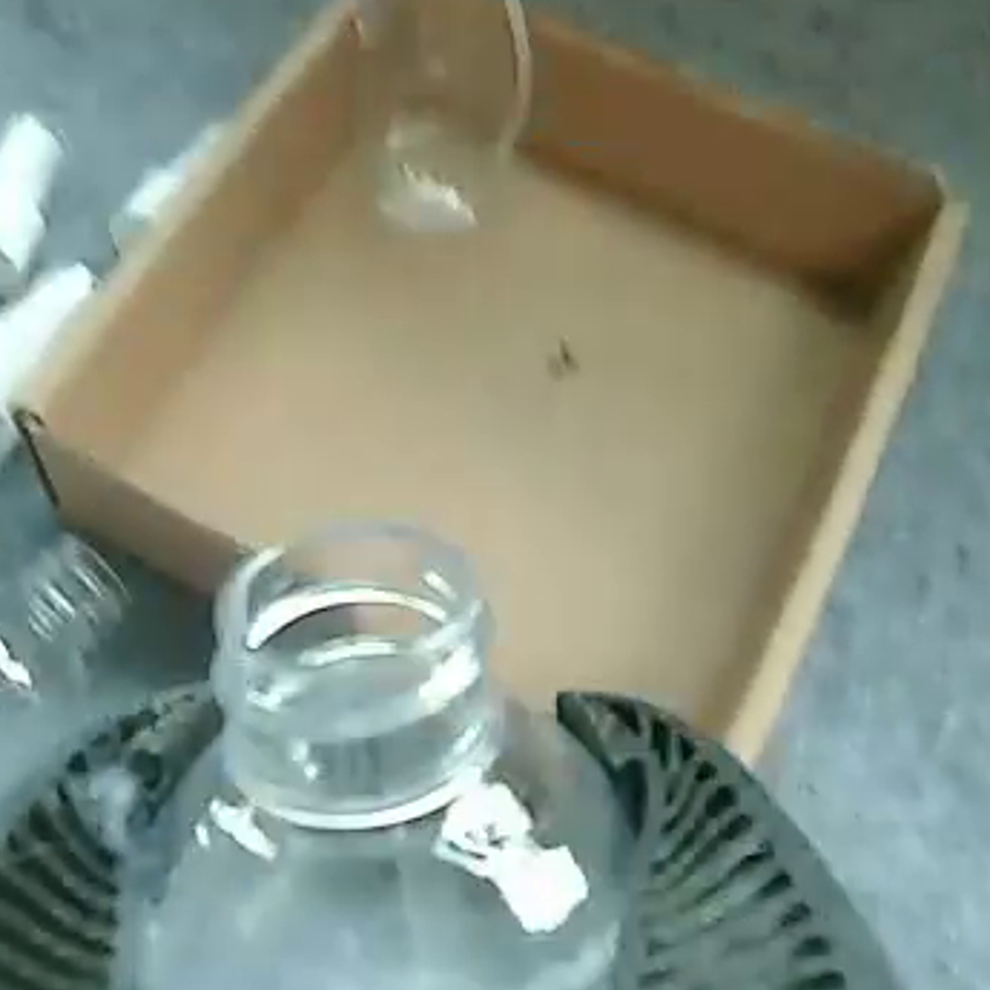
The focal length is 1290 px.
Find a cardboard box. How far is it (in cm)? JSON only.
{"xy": [632, 388], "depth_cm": 31.1}
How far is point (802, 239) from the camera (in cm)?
32.1
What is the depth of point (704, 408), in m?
0.309
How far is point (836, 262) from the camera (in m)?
0.321
